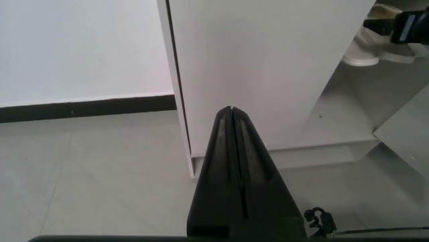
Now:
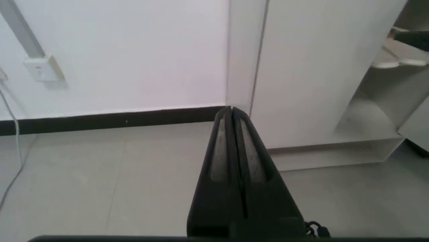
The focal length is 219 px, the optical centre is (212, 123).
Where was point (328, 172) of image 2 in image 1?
[294, 174]
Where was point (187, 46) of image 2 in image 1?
[123, 26]
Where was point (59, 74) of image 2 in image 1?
out of view
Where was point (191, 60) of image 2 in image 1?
[131, 42]
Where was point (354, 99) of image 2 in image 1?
[332, 90]
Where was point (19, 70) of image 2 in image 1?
out of view
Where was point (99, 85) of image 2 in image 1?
[26, 71]
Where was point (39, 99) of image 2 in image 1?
out of view
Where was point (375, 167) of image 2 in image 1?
[349, 169]
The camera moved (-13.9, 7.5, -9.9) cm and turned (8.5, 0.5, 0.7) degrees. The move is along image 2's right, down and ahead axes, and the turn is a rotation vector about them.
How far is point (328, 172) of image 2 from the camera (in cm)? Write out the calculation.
Same point in image 1: (294, 174)
Lens distortion: small
With the camera's turn undone = (294, 174) rotated by (-8.5, -0.5, -0.7) degrees = (296, 208)
Parallax in y = 208 − 172 = 36 px
Pixels from centre = 208 − 123 = 85 px
Depth = (focal length × move down − pixels from centre × move ahead) / parallax = (219 × 7.5 − 85 × (-9.9)) / 36 = (1642.5 − (-841.5)) / 36 = 2484 / 36 = 69.0 cm
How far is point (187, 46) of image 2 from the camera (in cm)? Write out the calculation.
Same point in image 1: (123, 26)
Lens distortion: small
With the camera's turn undone = (123, 26) rotated by (-8.5, -0.5, -0.7) degrees = (124, 63)
Parallax in x = 124 − 187 = -63 px
Pixels from centre = 124 − 212 = -88 px
Depth = (focal length × move right − pixels from centre × move ahead) / parallax = (219 × (-13.9) − (-88) × (-9.9)) / (-63) = (-3044.1 − 871.2) / (-63) = -3915.3 / (-63) = 62.1 cm
